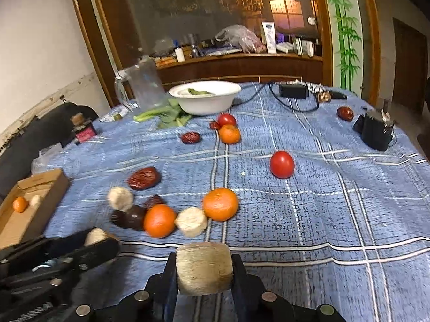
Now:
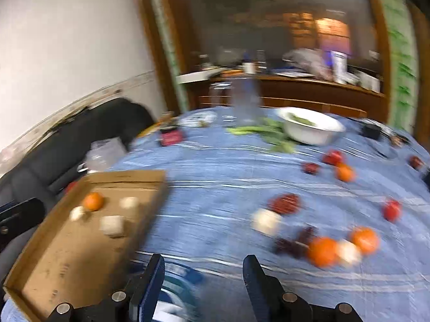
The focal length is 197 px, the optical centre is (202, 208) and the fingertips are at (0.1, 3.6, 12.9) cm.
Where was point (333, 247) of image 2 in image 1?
[165, 214]
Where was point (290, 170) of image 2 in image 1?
[170, 144]
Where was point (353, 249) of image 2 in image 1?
[195, 214]
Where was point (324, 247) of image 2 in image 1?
[153, 216]
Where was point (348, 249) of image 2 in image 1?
[186, 215]
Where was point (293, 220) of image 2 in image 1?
[149, 192]
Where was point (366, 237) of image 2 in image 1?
[215, 200]
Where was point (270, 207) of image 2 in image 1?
[128, 184]
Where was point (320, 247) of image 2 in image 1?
[150, 217]
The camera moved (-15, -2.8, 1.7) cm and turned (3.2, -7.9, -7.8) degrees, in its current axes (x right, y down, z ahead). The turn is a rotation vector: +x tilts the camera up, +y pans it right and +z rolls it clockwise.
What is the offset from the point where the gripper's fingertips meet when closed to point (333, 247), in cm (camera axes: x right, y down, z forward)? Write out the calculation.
Match in image 1: (165, 214)
Lens distortion: too large to triangulate
Depth ~ 16.8 cm
Right of the camera ~ 13.5 cm
Down from the camera ~ 4.1 cm
From the fingertips = (right, down, depth) - fingertips = (13.5, 4.1, 16.8) - (0.1, 3.6, 12.9) = (13.4, 0.5, 3.9) cm
Would closing now pinch that exact spot? no
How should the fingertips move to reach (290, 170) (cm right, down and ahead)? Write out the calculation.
Match in image 1: (170, 144)
Lens distortion: too large to triangulate
Depth ~ 31.4 cm
Right of the camera ~ 15.3 cm
Down from the camera ~ -6.5 cm
From the fingertips = (right, down, depth) - fingertips = (15.3, -6.5, 31.4) - (0.1, 3.6, 12.9) = (15.2, -10.1, 18.5) cm
Would closing now pinch that exact spot? no
